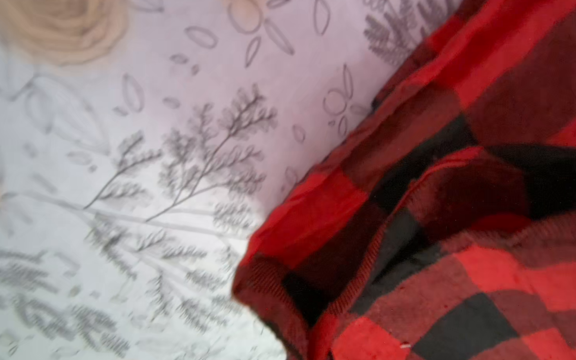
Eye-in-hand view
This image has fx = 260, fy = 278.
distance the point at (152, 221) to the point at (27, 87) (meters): 0.05
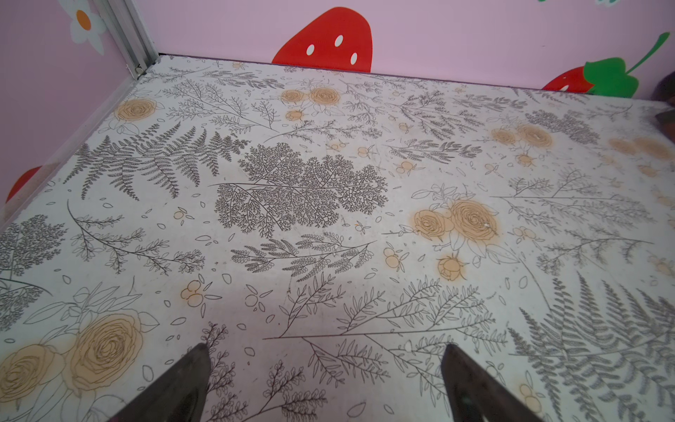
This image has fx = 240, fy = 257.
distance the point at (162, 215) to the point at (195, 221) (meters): 0.03
